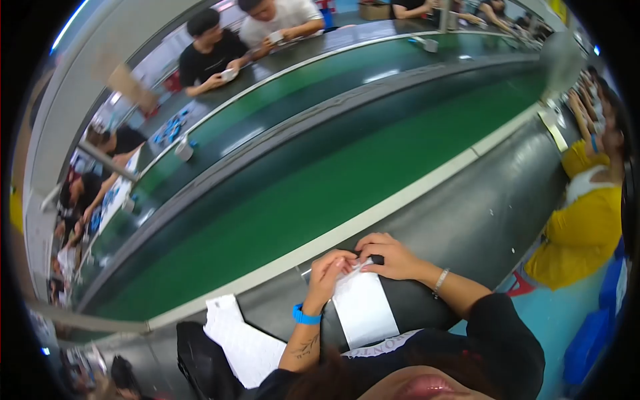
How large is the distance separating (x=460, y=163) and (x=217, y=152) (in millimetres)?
801

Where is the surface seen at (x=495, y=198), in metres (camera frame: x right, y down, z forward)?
(0.433, -0.023, 0.386)

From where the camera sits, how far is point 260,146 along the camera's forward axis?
559 mm

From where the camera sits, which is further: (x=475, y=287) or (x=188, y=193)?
(x=188, y=193)

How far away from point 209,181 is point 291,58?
3.147 ft

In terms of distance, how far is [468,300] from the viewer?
296mm

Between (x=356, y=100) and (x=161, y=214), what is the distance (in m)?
0.766

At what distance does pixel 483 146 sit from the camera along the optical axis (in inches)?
16.98

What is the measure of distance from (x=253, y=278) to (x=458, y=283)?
43.6cm

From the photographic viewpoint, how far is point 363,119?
0.525m

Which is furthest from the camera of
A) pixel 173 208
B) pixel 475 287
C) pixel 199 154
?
pixel 199 154

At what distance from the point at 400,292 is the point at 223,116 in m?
0.841

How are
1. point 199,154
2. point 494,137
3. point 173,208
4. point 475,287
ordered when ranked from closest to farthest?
point 475,287 < point 494,137 < point 173,208 < point 199,154

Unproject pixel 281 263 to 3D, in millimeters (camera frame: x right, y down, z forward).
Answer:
(-95, 124, 437)

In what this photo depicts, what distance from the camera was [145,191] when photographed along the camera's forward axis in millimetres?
745

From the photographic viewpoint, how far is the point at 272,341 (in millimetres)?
371

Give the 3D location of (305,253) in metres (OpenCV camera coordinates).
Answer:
(-0.040, 0.099, 0.436)

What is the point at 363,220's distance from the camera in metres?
0.436

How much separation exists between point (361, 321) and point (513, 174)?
0.558 meters

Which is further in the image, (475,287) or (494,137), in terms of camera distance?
(494,137)

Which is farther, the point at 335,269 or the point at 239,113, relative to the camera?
the point at 239,113

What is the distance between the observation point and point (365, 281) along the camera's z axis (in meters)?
0.391

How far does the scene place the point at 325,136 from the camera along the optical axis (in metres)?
0.522
